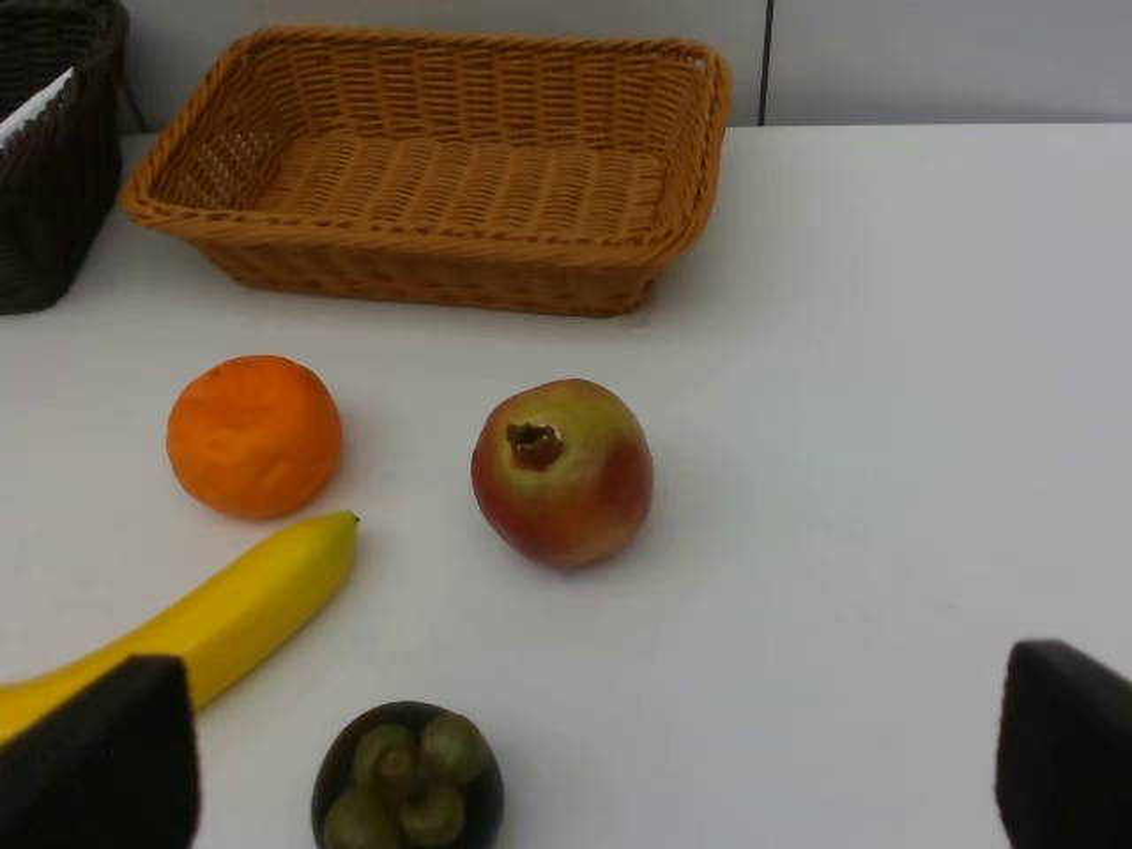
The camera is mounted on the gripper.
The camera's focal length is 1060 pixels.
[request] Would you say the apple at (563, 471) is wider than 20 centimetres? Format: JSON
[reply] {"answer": false}
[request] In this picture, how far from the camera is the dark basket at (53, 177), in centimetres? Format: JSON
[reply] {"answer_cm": 57.9}
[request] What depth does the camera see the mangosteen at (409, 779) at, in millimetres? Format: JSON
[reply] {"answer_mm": 336}
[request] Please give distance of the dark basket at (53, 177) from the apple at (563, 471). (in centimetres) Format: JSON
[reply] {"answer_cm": 36.2}
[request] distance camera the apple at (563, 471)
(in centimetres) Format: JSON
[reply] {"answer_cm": 39.7}
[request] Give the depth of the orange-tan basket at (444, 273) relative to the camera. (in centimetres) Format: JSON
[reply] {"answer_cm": 53.5}
